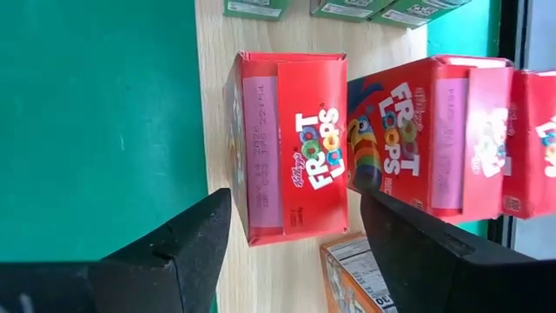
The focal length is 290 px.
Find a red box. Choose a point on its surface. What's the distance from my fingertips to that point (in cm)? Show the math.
Where the fingertips would meet: at (304, 206), depth ≈ 10.9 cm
Red box: at (284, 91), depth ≈ 10.0 cm
Ahead = object depth - fingertip depth = 10.0 - 10.9 = -0.9 cm
Right of the fingertips ≈ -0.8 cm
Down from the fingertips ≈ -4.2 cm
Total distance = √(ahead² + right² + down²) = √((-0.9)² + (-0.8)² + (-4.2)²) = 4.4 cm
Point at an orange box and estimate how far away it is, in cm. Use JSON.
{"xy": [358, 295], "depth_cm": 18.0}
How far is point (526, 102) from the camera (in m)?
0.13
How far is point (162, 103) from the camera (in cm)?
24.8
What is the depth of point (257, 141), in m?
0.10
